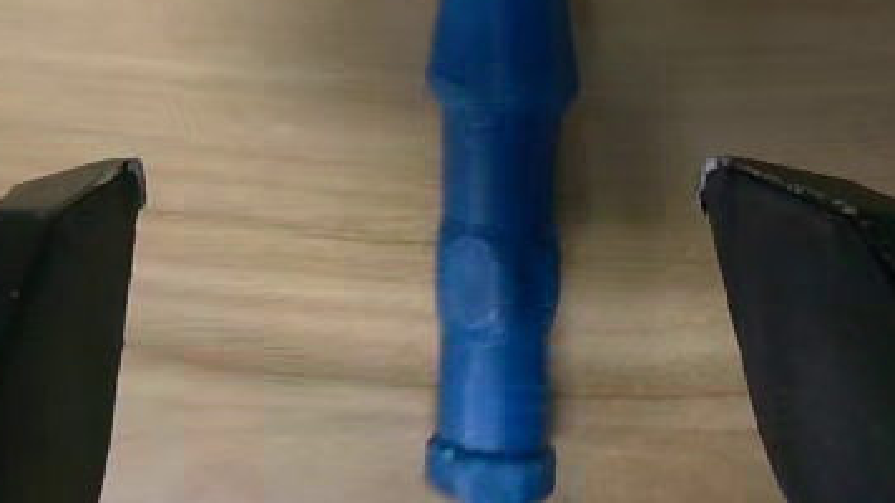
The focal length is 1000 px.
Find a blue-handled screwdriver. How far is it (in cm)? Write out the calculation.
Pixel: (504, 76)
Edge pixels: (438, 262), (559, 262)
Size in the image = 559 - 438 = 121 px
True size ≈ 1.7 cm
Depth = focal length * true size / size in the image = 1000 * 1.7 / 121 = 14.0 cm
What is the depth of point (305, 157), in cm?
15.3
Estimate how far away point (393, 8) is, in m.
0.154
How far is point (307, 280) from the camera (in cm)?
15.1
